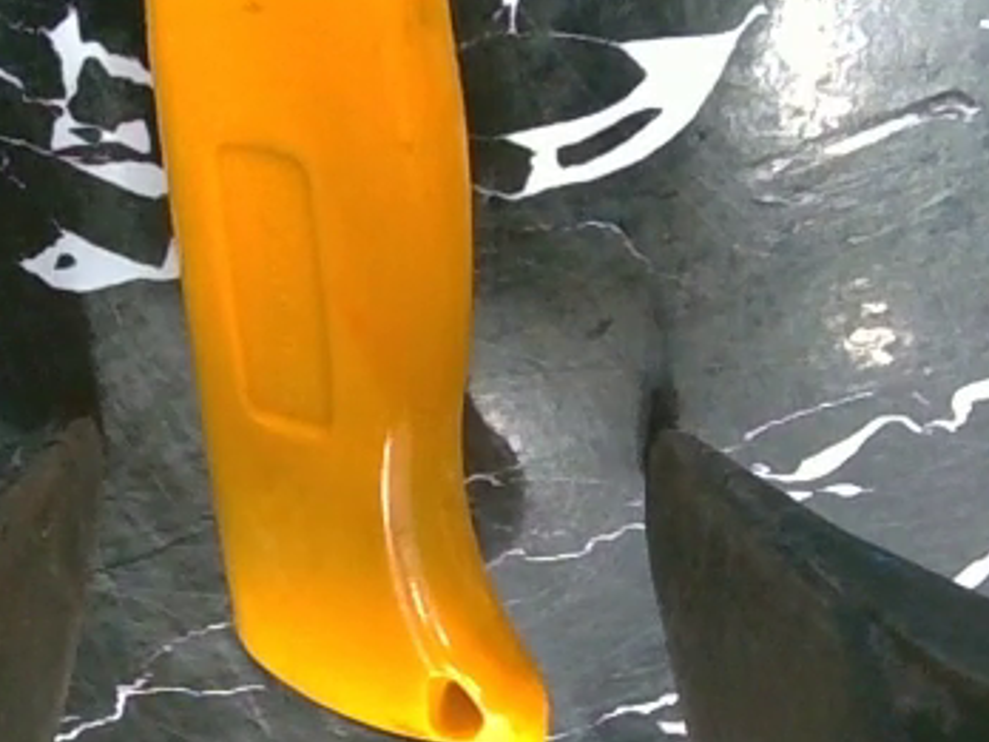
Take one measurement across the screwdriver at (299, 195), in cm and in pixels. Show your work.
Real size ≈ 2.9 cm
Edges: (170, 205), (471, 182)
Size in pixels = √((471 - 170)² + (205 - 182)²) = 302 px
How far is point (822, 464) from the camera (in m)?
0.151
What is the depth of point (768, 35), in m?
0.120
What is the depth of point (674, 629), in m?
0.137
